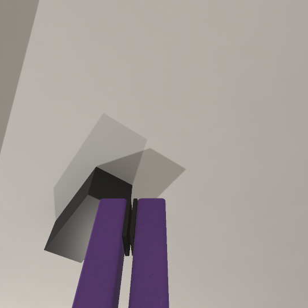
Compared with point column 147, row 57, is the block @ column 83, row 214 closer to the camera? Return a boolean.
false

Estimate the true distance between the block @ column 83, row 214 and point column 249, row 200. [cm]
~18.8 centimeters

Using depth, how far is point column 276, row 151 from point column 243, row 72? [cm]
Estimated: 9.5 centimeters.

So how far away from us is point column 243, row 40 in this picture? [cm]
19.0 centimeters.

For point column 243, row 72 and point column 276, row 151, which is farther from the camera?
Point column 276, row 151 sits farther back.

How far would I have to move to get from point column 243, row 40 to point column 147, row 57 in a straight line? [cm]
About 7.5 centimeters, straight-line.

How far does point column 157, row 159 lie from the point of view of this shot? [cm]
25.6 centimeters, roughly.

